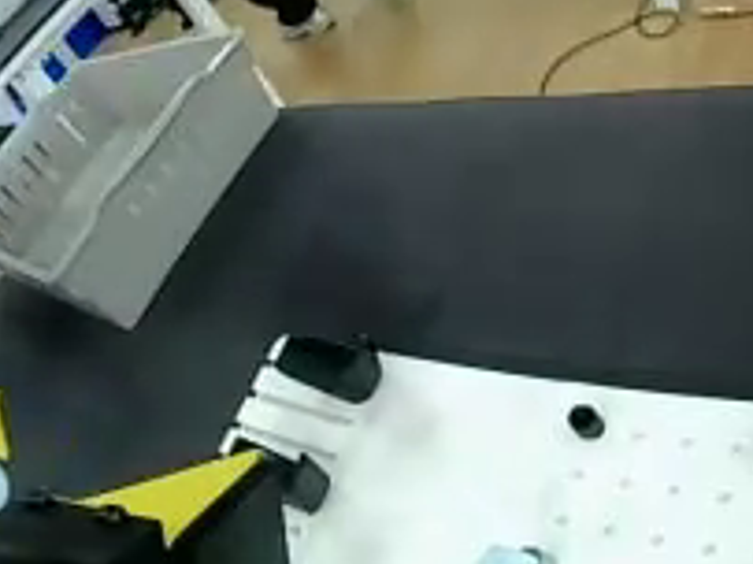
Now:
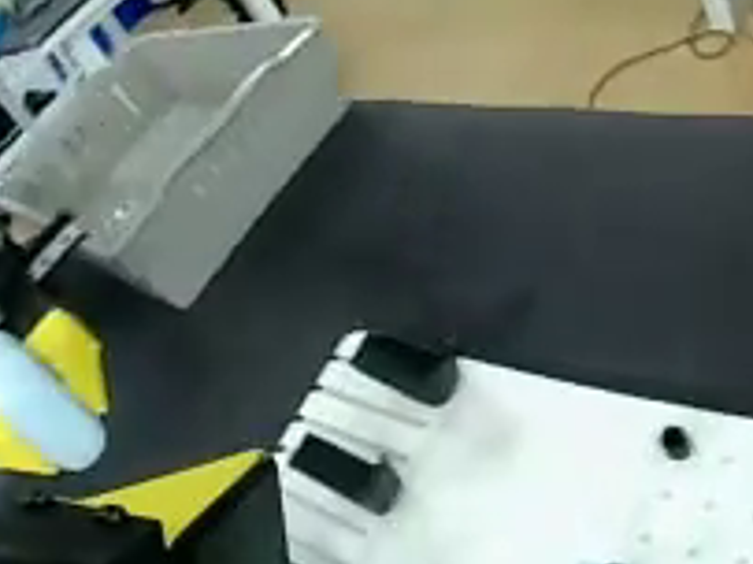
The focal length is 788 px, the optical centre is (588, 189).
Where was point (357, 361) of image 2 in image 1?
[281, 364]
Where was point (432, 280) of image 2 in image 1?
[363, 279]
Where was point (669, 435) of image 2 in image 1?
[578, 414]
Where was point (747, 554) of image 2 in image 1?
[662, 531]
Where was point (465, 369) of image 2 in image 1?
[387, 364]
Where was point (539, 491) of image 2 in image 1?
[458, 479]
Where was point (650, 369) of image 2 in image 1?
[563, 350]
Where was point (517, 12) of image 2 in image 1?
[465, 8]
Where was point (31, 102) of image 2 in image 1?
out of view
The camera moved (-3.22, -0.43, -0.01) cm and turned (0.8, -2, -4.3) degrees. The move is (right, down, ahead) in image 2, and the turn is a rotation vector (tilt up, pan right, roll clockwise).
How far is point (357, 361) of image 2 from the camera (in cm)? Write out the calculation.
Match in image 1: (281, 364)
Lens distortion: too large to triangulate
Depth: about 36.1 cm
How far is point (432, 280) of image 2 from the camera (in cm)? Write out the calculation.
Match in image 1: (363, 279)
Lens distortion: too large to triangulate
Depth: about 43.3 cm
